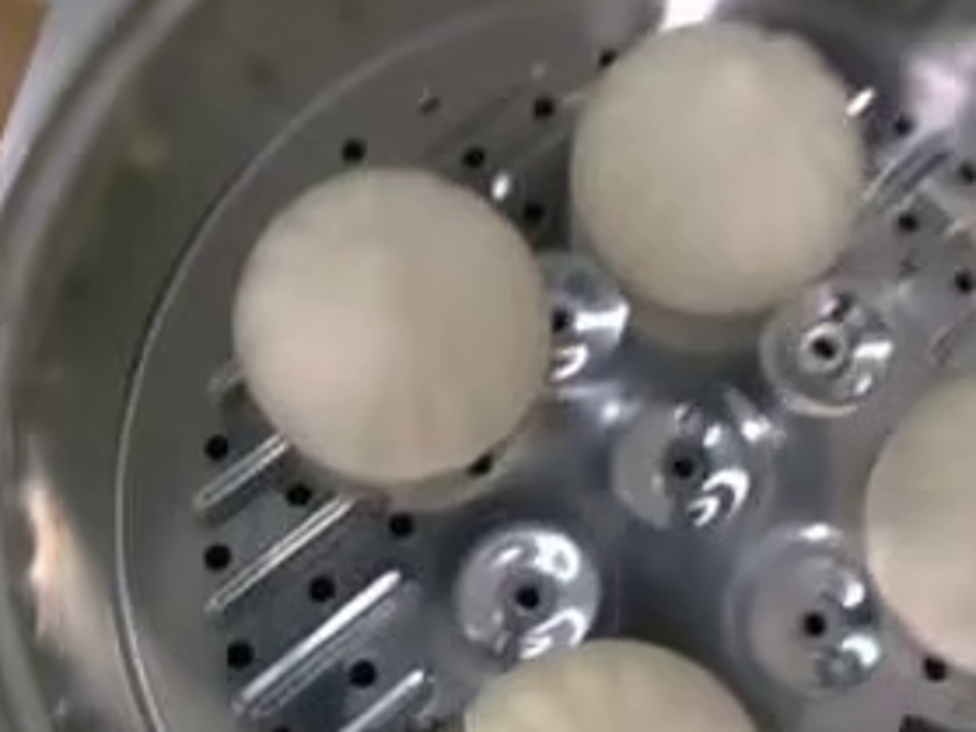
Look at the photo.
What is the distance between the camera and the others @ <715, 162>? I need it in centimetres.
Estimated at 28 cm.
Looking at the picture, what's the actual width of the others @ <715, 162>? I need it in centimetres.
I'd put it at 7 cm.
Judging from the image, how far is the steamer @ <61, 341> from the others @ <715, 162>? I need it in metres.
~0.15 m
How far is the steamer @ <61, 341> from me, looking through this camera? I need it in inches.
Somewhere near 10 in.
